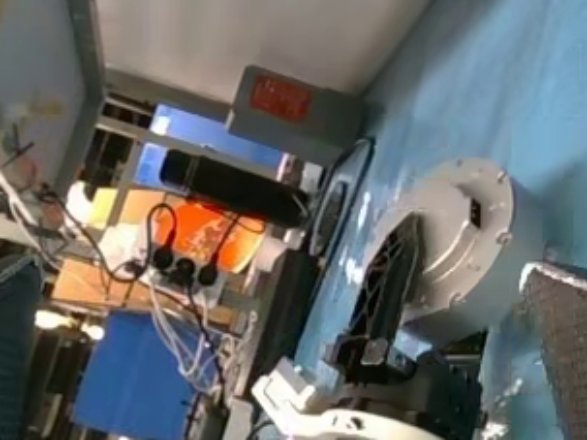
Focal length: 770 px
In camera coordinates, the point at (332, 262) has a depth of 899 mm.
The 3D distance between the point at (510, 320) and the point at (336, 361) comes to 93 mm.
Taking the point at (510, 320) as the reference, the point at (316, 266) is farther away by 498 mm.
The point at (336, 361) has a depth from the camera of 374 mm.
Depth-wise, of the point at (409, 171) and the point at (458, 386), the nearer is the point at (458, 386).
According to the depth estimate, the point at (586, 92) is 420 mm from the camera.
